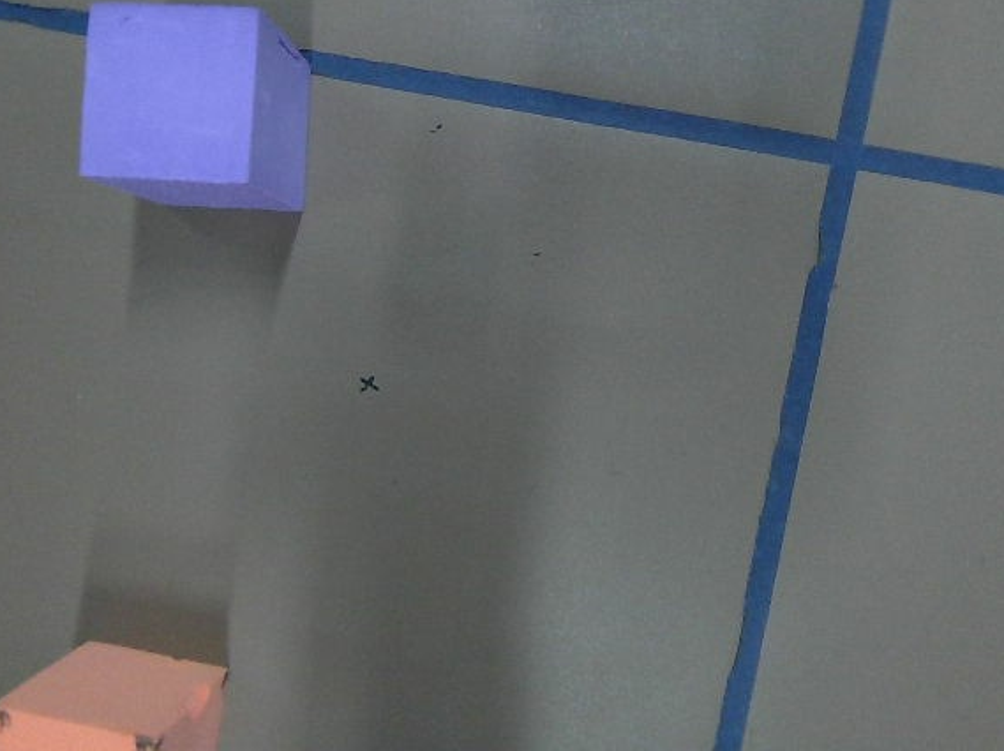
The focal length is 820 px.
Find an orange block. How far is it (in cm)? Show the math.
Location: (103, 707)
Edges: (6, 696), (223, 696)
Span in pixels = 223 − 6 = 217 px
Real span ≈ 7.6 cm
Distance from the camera = focal length × real span ÷ span in pixels = 820 × 7.6 ÷ 217 = 28.7 cm
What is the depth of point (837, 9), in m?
0.314
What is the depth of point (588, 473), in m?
0.318
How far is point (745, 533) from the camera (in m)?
0.314
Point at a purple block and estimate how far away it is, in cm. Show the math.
Location: (191, 101)
Edges: (83, 100), (307, 111)
Span in pixels = √((307 − 83)² + (111 − 100)²) = 224 px
Real span ≈ 7.9 cm
Distance from the camera = focal length × real span ÷ span in pixels = 820 × 7.9 ÷ 224 = 28.9 cm
